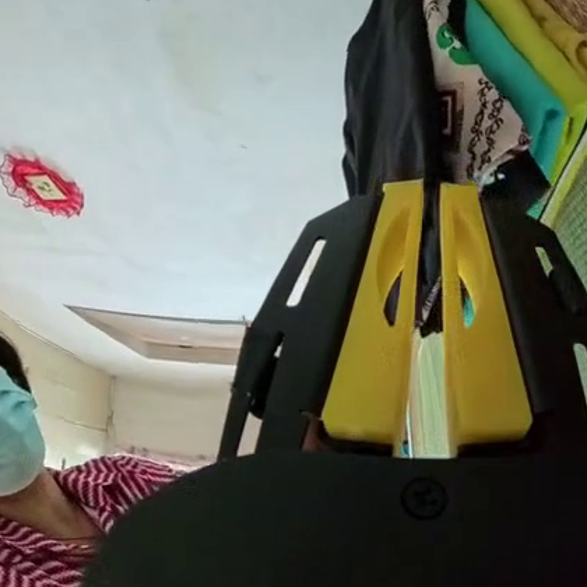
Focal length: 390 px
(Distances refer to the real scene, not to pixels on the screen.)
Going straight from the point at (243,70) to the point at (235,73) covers 1.7 cm.
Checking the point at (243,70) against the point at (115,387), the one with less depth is the point at (243,70).
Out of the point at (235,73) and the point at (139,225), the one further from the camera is the point at (139,225).
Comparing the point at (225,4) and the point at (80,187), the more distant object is the point at (80,187).
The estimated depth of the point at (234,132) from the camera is 75.6 cm.
